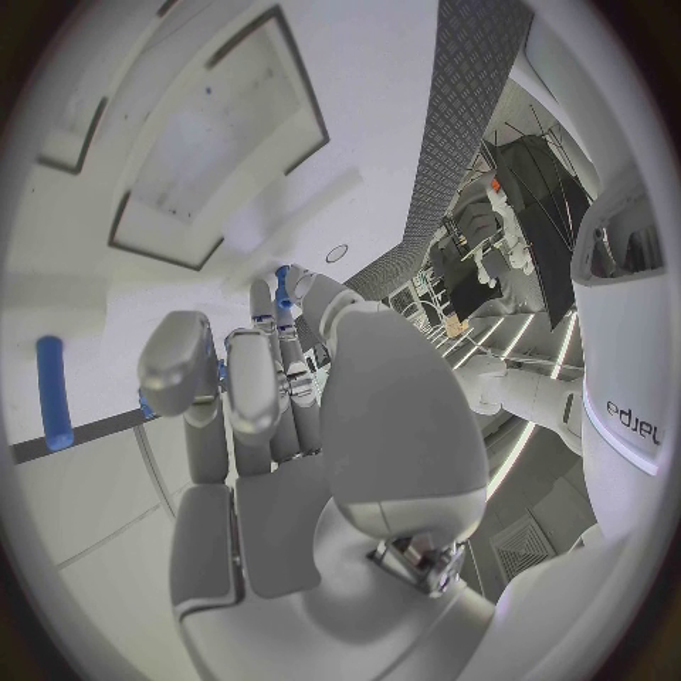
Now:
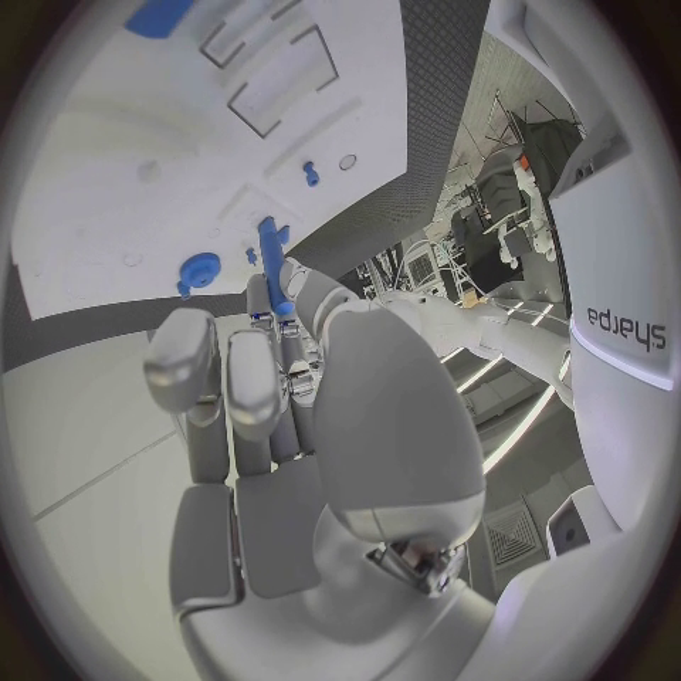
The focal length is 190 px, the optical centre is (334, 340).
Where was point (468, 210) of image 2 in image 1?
[445, 241]
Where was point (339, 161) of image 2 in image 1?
[326, 254]
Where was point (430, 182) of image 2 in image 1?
[423, 242]
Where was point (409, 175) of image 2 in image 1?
[403, 243]
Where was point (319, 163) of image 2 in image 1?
[300, 263]
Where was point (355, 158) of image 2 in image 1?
[346, 247]
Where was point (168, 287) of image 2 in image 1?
[131, 406]
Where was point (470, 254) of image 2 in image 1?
[449, 281]
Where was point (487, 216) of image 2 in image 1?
[463, 242]
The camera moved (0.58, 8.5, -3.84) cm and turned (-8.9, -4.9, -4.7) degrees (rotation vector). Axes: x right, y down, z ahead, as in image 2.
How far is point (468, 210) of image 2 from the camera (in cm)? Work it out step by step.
In image 1: (445, 241)
Lens distortion: too large to triangulate
Depth ≈ 170.5 cm
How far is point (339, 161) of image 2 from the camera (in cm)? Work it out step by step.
In image 1: (326, 254)
Lens distortion: too large to triangulate
Depth ≈ 18.5 cm
